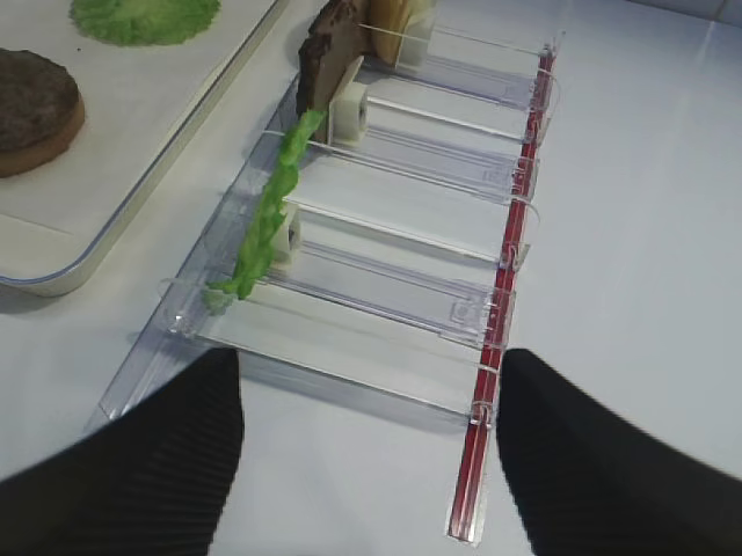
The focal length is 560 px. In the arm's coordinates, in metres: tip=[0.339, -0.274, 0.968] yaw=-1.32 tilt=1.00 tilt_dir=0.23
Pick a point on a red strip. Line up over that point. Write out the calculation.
Red strip: pixel (462, 524)
Spot straight below the gripper: (356, 529)
Gap right in the image ~ 0.049 m
Gap up in the image ~ 0.003 m
Image right, in the arm's axes = (cos(yaw), sin(yaw)) = (cos(-1.32), sin(-1.32)) = (0.248, -0.969)
Image up, in the arm's axes = (-sin(yaw), cos(yaw)) = (0.969, 0.248)
Move = gap right * image right + gap up * image up = 0.049 * (0.248, -0.969) + 0.003 * (0.969, 0.248) = (0.015, -0.047) m
Target = tip + move = (0.339, -0.274) + (0.015, -0.047) = (0.354, -0.321) m
Distance to move = sqrt(0.015**2 + (-0.047)**2) = 0.049 m
Lined up before the move (within 0.02 m)? 0.049 >= 0.02, so no
